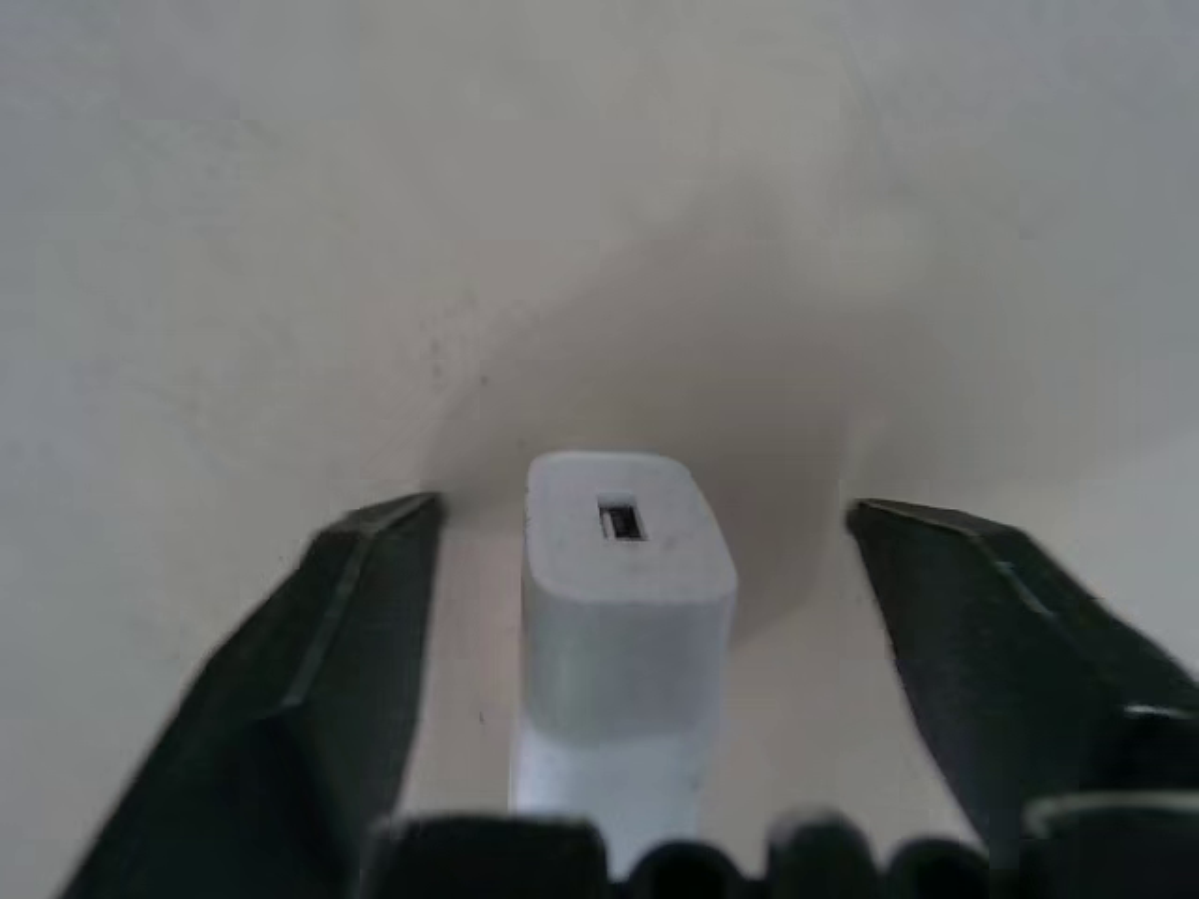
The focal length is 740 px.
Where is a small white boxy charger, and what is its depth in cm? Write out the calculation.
Location: (622, 600)
Opposite edges: (518, 658), (722, 667)
Size in pixels = √((722 − 518)² + (667 − 658)²) = 204 px
Real size ≈ 2.3 cm
Distance from the camera = focal length × real size / size in pixels = 740 × 2.3 / 204 = 8.3 cm
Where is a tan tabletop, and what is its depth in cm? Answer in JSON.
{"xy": [283, 225], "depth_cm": 9.5}
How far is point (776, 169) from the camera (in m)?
0.095
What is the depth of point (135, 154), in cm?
9.1
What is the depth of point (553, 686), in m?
0.081
